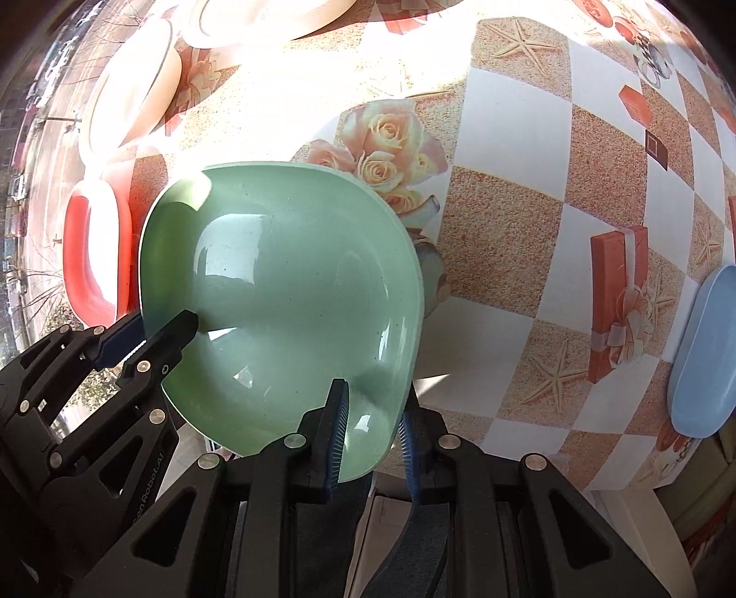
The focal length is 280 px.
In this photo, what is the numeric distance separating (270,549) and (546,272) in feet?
0.555

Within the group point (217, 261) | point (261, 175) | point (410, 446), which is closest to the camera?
point (410, 446)

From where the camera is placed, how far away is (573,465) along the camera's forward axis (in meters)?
0.164

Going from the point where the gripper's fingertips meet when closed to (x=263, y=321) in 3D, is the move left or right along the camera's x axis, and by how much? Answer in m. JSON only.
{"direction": "left", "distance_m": 0.058}

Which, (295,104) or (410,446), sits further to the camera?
(295,104)

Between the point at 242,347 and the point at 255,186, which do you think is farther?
the point at 242,347

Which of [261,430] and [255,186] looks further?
[261,430]

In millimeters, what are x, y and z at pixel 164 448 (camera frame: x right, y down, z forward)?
(-69, 45, 68)

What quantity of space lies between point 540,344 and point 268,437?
6.83 inches

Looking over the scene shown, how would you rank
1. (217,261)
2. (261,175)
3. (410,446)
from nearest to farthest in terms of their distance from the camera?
(410,446) < (261,175) < (217,261)

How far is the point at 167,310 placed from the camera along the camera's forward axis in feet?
0.446

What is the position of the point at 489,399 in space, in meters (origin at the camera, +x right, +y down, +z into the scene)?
(0.075, 0.054, 0.163)

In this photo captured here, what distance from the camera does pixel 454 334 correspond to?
15.8cm

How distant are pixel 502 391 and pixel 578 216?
0.382 feet

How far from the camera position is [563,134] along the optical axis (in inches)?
4.37

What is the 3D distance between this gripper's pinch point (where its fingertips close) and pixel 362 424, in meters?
0.021

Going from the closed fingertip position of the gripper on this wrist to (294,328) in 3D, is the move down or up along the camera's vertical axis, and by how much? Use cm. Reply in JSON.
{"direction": "up", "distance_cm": 2.9}

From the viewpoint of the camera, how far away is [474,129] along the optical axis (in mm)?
124

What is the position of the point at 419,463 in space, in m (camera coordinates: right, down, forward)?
(0.013, 0.041, 0.070)

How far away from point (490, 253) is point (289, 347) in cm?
11.9

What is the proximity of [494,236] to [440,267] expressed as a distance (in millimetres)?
35

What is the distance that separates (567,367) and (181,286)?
0.793 feet

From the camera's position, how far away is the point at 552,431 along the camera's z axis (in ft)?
0.527

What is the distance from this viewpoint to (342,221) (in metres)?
0.116

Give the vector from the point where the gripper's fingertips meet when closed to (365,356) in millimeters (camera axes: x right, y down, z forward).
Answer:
(-4, -16, 8)

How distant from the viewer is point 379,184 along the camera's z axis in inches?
5.66

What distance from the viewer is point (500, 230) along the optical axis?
137 mm
